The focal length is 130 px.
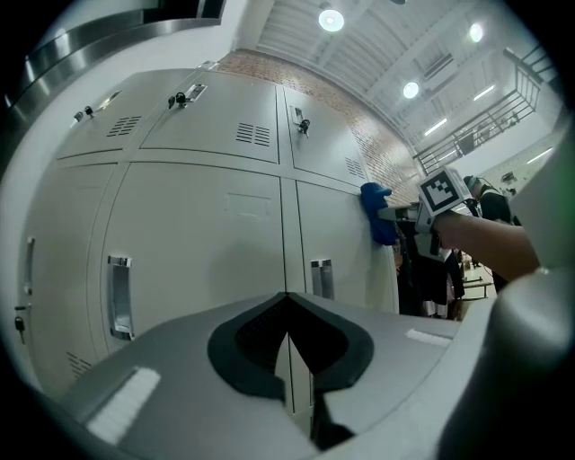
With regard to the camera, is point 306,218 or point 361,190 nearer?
point 306,218

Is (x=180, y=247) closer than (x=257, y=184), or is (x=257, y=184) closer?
(x=180, y=247)

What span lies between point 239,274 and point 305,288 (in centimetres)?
9.9

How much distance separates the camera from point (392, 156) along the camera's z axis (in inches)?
94.42

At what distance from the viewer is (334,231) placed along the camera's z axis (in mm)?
249

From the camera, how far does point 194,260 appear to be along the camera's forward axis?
5.72 inches

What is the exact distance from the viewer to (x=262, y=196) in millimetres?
209

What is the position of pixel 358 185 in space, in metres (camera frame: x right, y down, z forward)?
(0.194, -0.120, 0.338)

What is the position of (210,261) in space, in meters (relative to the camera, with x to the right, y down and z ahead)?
(-0.096, 0.041, 0.153)

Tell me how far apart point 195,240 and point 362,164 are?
0.494 m

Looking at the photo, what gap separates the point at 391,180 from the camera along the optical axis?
1.913m

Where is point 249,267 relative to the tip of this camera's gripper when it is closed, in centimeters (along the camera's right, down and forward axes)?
(-5.9, -0.3, 6.1)

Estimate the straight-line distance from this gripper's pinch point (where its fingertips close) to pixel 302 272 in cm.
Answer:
9.0

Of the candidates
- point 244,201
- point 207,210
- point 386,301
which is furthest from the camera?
point 386,301

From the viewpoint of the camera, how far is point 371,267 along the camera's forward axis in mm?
265

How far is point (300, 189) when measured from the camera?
0.245 metres

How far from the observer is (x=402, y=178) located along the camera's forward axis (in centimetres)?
222.5

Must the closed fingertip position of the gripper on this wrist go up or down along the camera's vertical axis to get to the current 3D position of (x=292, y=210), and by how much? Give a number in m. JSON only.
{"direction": "up", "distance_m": 0.084}

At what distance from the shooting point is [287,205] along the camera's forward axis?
0.222 metres

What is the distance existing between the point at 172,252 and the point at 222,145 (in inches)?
7.67

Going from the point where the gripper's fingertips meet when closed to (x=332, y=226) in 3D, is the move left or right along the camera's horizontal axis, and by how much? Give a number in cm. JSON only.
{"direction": "right", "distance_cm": 7.7}

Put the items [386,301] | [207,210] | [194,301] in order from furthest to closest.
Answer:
[386,301], [207,210], [194,301]

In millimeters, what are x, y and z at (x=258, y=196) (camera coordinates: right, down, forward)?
(-46, -52, 206)

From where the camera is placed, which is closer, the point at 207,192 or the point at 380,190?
the point at 207,192

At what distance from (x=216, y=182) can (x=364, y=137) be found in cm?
300.0

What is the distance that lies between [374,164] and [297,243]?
7.595 ft

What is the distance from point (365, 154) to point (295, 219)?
230.7 cm
